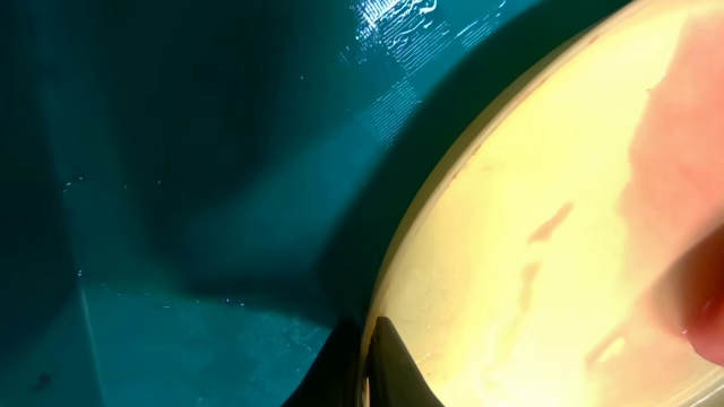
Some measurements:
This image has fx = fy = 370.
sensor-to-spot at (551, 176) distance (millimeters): 94
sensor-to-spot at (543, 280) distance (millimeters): 108
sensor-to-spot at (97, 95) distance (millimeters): 69
